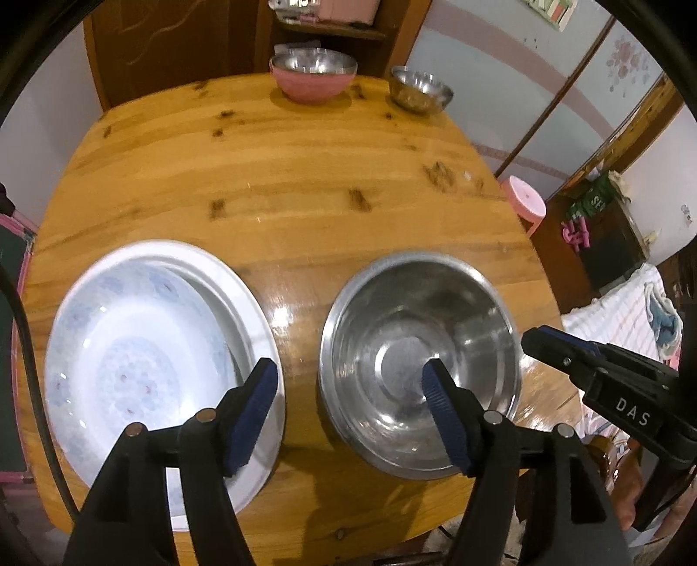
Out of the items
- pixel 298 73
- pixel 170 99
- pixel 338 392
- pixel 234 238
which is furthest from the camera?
pixel 170 99

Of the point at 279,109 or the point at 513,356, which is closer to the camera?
the point at 513,356

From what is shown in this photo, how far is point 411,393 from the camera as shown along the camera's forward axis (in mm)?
197

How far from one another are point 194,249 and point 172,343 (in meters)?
0.074

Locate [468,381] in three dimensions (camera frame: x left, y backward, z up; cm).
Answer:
(-10.0, -19.8, -7.0)

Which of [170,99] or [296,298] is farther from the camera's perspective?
[170,99]

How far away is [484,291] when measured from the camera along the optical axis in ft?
0.607

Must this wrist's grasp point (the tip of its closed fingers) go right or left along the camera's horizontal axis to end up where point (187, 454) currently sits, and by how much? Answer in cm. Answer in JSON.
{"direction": "left", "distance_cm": 4.3}

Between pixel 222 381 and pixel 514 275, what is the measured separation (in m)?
0.309

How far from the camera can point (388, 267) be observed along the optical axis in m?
0.174

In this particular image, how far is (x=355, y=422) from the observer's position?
0.478ft

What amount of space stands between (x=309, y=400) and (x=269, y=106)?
37.2cm

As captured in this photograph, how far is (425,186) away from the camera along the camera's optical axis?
289 mm

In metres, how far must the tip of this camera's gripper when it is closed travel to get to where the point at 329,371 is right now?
0.017

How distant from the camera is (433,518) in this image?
6.29 inches

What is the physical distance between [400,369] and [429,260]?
0.286ft

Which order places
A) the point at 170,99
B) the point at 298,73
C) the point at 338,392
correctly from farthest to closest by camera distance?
1. the point at 170,99
2. the point at 298,73
3. the point at 338,392

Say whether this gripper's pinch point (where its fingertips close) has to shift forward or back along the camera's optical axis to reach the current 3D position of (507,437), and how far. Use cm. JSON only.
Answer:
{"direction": "back", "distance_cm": 6.7}

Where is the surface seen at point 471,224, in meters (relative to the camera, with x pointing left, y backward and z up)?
(-0.147, -0.283, 0.085)

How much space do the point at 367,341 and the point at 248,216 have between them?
152mm

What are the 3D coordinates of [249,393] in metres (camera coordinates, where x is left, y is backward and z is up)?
(0.036, -0.090, -0.036)

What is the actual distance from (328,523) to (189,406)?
13.3 cm

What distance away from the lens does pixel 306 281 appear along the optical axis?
215mm

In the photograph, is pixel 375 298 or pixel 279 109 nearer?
pixel 375 298

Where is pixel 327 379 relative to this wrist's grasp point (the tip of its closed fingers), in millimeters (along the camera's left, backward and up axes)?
(10, -12, -11)

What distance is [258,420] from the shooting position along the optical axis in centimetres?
9.0

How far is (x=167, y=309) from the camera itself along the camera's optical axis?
16.3cm
